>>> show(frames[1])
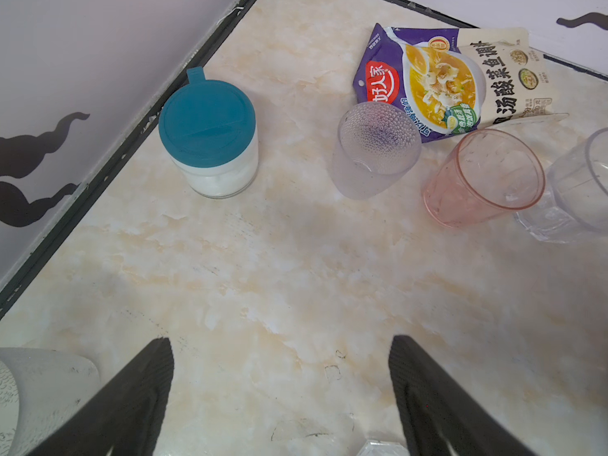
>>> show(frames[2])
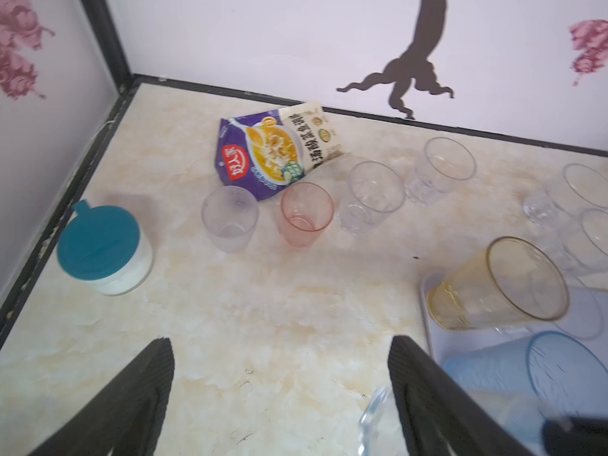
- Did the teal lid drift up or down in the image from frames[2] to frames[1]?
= up
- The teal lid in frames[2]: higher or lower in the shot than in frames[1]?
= lower
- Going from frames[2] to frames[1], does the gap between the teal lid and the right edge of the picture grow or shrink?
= shrink
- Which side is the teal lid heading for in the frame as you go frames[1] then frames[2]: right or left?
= left
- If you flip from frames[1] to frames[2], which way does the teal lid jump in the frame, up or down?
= down
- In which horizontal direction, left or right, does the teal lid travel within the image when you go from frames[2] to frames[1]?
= right
